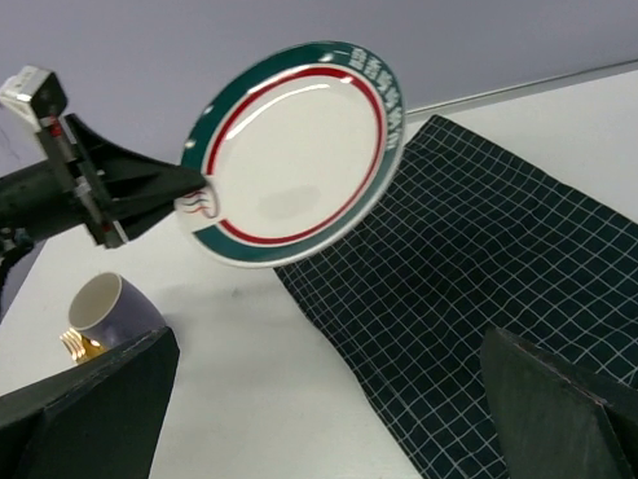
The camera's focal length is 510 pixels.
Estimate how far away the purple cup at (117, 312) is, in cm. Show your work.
Physical size ≈ 7.5 cm
Edges: (91, 339), (138, 291)
Size in the image = √((138 − 91)² + (339 − 291)²) = 67 px
Distance from the camera = focal length × physical size / size in the image = 510 × 7.5 / 67 = 57.1 cm
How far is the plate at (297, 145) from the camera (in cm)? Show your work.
Physical size ≈ 19.4 cm
Edges: (206, 247), (381, 58)
Size in the image = √((381 − 206)² + (247 − 58)²) = 258 px
Distance from the camera = focal length × physical size / size in the image = 510 × 19.4 / 258 = 38.3 cm
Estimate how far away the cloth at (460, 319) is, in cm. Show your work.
Physical size ≈ 29.8 cm
Edges: (367, 398), (599, 203)
Size in the image = √((599 − 367)² + (398 − 203)²) = 303 px
Distance from the camera = focal length × physical size / size in the image = 510 × 29.8 / 303 = 50.2 cm
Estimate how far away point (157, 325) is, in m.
0.640
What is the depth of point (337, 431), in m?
0.487
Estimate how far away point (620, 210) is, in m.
0.497
